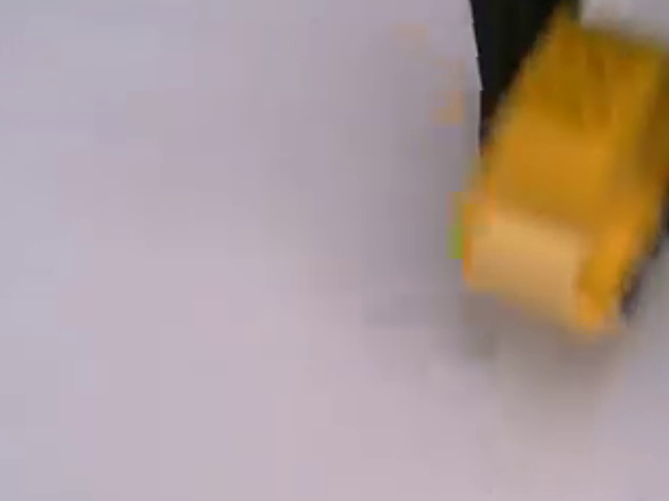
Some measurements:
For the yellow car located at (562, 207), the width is 53 mm.
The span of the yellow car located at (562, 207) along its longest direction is 79 mm.
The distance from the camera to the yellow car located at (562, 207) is 224 mm.
